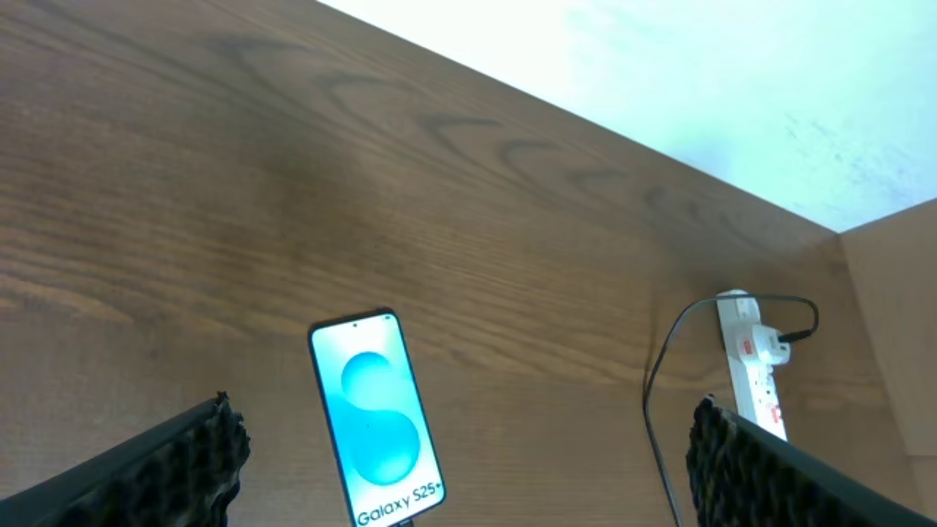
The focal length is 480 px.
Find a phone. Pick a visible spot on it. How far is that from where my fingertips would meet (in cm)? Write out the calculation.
Where the fingertips would meet: pixel (467, 432), depth ~ 9.5 cm
Phone: pixel (378, 429), depth ~ 36.7 cm
Forward = object depth - fingertip depth = 36.7 - 9.5 = 27.2 cm
Right of the fingertips ~ -7.1 cm
Down from the fingertips ~ 9.4 cm
Straight-line distance = sqrt(forward**2 + right**2 + down**2) = sqrt(27.2**2 + (-7.1)**2 + 9.4**2) = 29.6 cm
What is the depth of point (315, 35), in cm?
47.2
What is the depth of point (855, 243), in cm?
91.4
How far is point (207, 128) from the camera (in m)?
0.39
